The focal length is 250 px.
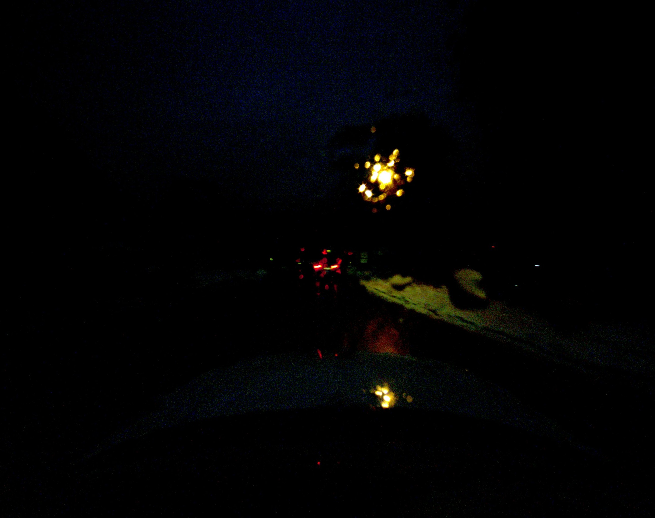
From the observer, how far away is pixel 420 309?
23.7ft

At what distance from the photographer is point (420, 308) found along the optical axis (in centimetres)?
726

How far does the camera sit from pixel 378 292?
10974mm

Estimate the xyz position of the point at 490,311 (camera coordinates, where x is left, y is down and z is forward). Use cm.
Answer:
(-401, 136, 620)

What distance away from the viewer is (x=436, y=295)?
885 cm

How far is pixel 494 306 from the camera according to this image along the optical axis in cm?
665

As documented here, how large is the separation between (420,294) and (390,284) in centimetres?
374

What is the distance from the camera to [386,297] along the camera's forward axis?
941 cm

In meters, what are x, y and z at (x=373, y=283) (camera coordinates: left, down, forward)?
(-2.46, 1.53, 14.55)

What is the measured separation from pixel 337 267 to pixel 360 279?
2103mm

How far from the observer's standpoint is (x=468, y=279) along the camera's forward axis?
9.32 m

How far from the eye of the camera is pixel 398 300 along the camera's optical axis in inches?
345

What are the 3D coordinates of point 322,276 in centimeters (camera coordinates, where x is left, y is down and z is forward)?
(74, 136, 1813)

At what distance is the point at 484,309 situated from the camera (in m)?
6.54
